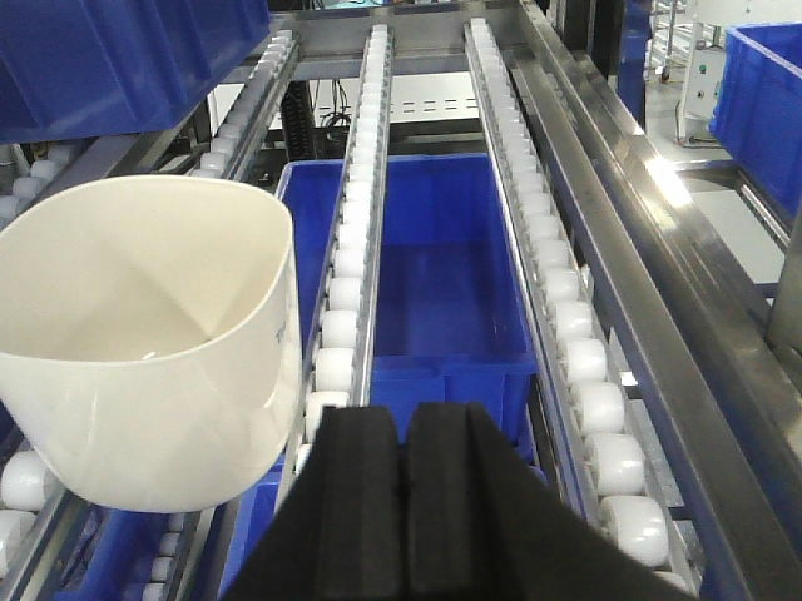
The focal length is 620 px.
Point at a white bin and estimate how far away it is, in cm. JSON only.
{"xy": [138, 349], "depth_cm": 37.3}
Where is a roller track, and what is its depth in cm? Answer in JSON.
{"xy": [337, 313], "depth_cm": 41.4}
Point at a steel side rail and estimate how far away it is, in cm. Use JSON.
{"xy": [653, 251], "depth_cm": 41.9}
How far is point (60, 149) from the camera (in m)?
0.640
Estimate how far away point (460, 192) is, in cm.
106.2
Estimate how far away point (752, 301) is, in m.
0.360
